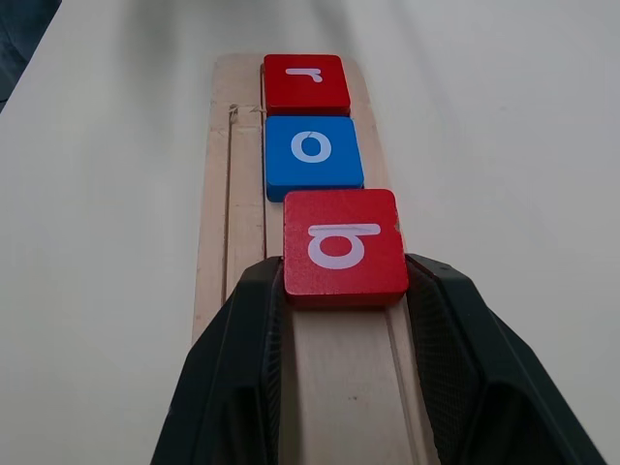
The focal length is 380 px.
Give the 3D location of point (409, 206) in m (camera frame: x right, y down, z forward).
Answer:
(0.035, -0.009, 0.130)

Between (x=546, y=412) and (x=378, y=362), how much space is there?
3.9 cm

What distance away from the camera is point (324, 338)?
0.092 m

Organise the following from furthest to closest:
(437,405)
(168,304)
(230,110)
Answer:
(230,110), (168,304), (437,405)

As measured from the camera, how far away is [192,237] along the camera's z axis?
0.117 meters

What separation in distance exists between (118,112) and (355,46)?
10.7cm

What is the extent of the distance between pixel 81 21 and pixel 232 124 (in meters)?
0.100

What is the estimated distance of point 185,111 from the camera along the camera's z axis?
0.476 feet

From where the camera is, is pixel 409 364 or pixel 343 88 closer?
pixel 409 364

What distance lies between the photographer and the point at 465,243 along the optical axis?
12.5 cm

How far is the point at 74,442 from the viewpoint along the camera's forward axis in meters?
0.089

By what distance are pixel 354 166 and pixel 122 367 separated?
0.087 meters

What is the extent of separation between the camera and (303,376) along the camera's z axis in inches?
3.45

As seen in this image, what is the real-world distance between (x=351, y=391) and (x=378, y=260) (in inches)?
1.22

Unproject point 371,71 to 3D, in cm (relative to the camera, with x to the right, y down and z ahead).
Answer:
(2.9, -7.0, 16.6)

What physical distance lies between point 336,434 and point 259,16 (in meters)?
0.180

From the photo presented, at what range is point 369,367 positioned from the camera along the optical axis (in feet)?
0.295

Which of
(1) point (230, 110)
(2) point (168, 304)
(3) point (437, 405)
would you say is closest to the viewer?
(3) point (437, 405)

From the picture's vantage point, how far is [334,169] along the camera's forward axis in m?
0.121

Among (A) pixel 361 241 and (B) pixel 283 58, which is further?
(B) pixel 283 58

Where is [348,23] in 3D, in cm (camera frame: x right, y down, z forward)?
(2.1, -10.2, 18.5)

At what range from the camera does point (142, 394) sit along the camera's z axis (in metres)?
0.095
